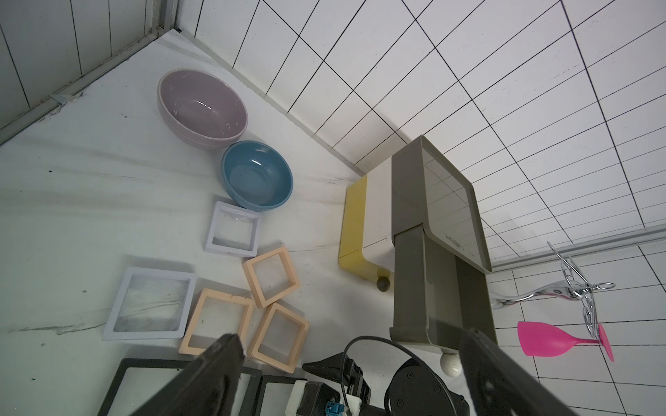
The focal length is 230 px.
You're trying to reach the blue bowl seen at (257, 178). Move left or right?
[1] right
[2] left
2
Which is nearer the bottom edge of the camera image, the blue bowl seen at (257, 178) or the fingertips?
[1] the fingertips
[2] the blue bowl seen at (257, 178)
1
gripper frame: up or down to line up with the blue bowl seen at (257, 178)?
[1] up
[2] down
2
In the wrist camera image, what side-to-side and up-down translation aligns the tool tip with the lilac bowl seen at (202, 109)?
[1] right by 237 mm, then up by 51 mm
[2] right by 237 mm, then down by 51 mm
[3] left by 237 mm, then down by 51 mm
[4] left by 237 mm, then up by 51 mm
4
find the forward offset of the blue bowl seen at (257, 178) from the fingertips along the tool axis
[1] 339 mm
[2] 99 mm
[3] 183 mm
1
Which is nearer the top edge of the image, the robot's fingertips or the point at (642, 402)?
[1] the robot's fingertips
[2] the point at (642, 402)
1
